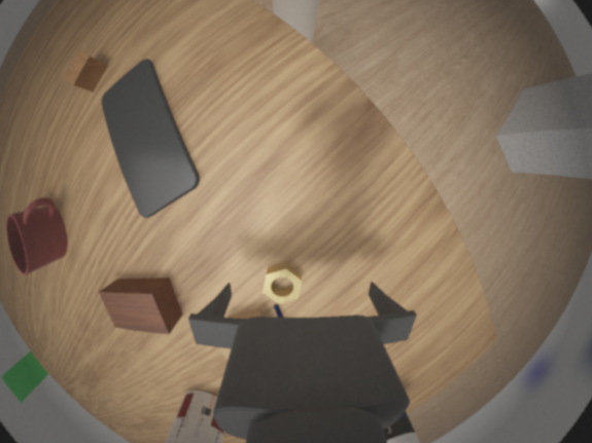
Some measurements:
Range to the block located at <142, 304>?
A) 8.8 cm B) 16.9 cm
B)
the camera and the bolt located at <278, 310> more than 9 cm apart?
A) Yes B) No
A)
How far from the camera would you say the cube located at <86, 73> is?
A) 6.1 cm B) 3.0 cm C) 12.5 cm D) 25.6 cm
C)
Given point <346, 46> and the phone located at <147, 141>, return the one farther from the camera.
A) point <346, 46> B) the phone located at <147, 141>
A)
What's the spatial distance between the cube located at <86, 73> and the phone located at <147, 141>?
A) 13.6 cm B) 67.7 cm C) 23.2 cm D) 39.7 cm
A)
Please report the distance between the lens and the can located at <196, 428>.
A) 17.5 cm B) 7.6 cm C) 26.6 cm D) 11.5 cm
A)
